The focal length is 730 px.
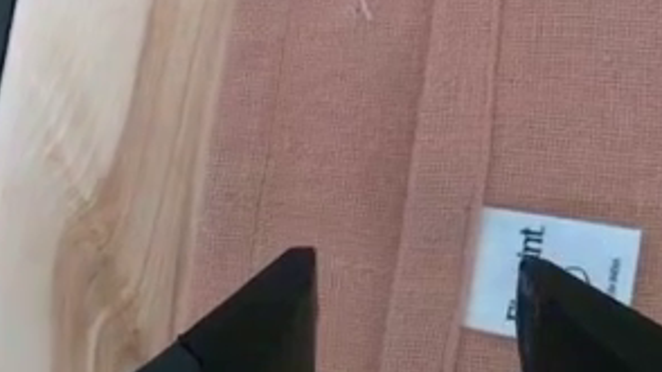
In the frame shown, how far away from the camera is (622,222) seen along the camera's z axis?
14.8cm

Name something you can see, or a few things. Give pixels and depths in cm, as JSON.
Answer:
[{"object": "white label", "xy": [602, 249], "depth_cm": 14.8}, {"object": "side hem", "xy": [451, 86], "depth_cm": 15.8}]

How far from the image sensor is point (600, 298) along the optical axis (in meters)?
0.089

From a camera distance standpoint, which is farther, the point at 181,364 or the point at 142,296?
the point at 142,296

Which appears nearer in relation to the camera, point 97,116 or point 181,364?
point 181,364

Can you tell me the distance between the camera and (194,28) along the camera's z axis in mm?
173

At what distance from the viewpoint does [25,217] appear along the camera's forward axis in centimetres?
17.8

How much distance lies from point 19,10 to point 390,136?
10.1cm

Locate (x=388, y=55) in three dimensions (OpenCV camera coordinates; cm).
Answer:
(1.3, -2.9, 16.2)

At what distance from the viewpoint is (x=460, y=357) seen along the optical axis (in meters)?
0.152

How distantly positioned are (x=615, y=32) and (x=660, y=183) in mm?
33

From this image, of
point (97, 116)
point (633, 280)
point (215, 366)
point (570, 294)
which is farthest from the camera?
point (97, 116)

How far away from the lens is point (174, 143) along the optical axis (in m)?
0.171

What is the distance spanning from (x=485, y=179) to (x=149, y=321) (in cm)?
8.2

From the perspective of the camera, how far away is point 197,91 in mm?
171

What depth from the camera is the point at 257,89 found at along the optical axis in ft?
0.551

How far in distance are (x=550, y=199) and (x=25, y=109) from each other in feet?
0.416

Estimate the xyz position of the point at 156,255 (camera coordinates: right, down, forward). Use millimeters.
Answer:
(-40, 16, 170)
